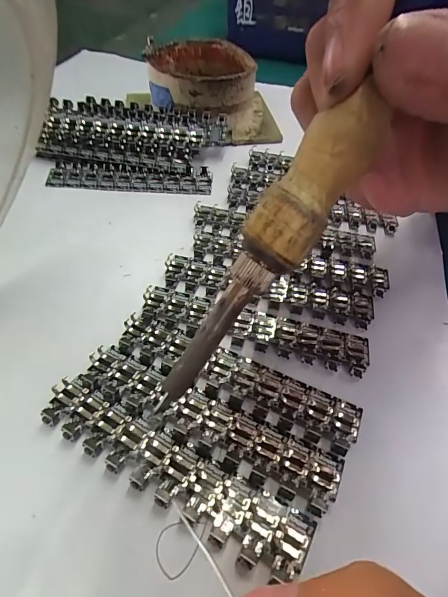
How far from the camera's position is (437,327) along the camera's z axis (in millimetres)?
191

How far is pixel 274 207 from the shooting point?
10.3 centimetres

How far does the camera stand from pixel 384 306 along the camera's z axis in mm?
196

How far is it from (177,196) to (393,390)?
175mm

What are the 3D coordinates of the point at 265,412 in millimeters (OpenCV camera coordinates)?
(17, 48, 155)

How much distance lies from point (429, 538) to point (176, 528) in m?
0.088

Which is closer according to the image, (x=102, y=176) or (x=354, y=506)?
(x=354, y=506)

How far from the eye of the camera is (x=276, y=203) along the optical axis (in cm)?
10.3

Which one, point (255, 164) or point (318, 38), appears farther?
point (255, 164)

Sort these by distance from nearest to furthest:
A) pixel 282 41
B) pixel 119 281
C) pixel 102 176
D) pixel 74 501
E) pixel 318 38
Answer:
pixel 318 38
pixel 74 501
pixel 119 281
pixel 102 176
pixel 282 41

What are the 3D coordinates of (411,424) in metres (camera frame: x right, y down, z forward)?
(0.078, 0.052, 0.155)

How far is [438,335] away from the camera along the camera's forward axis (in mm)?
189

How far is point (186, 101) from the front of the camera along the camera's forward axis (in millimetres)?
268

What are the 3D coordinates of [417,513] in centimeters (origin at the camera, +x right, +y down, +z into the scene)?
(7.0, 7.8, 13.4)

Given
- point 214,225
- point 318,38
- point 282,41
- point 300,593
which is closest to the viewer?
point 300,593

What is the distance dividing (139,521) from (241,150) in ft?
0.837

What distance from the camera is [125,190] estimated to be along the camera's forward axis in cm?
25.1

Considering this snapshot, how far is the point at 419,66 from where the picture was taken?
8.8 centimetres

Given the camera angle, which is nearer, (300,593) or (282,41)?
(300,593)

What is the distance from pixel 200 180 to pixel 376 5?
172mm

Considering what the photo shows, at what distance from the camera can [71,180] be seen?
0.820ft

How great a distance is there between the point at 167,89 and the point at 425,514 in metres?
0.288

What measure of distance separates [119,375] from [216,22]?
22.71 inches
